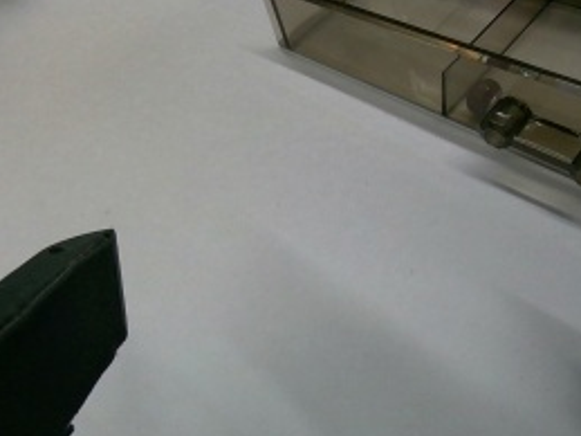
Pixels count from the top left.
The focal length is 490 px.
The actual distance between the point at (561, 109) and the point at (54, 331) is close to 0.117 meters.
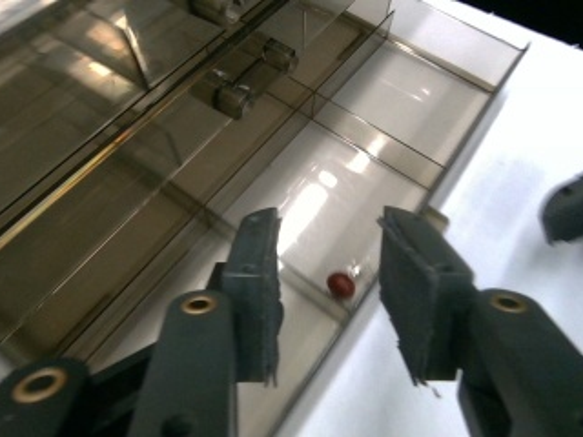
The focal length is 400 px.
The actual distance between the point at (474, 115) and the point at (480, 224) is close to 0.060 meters.
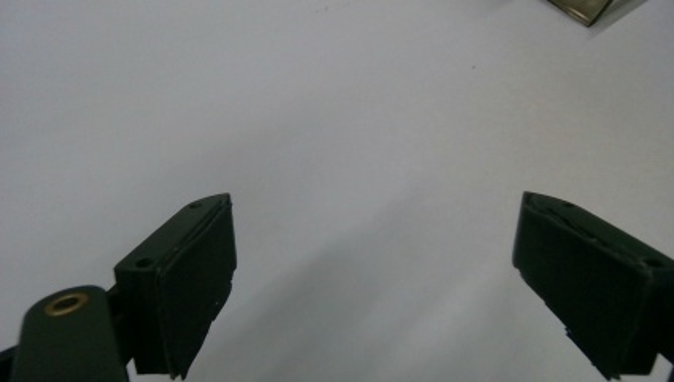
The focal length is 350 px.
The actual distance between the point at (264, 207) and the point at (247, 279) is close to 0.033 meters.
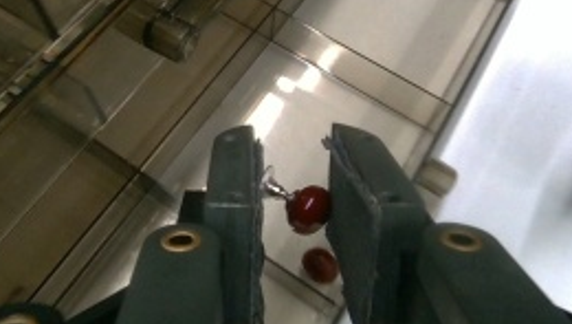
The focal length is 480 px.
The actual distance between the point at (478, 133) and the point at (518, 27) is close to 0.053 meters.
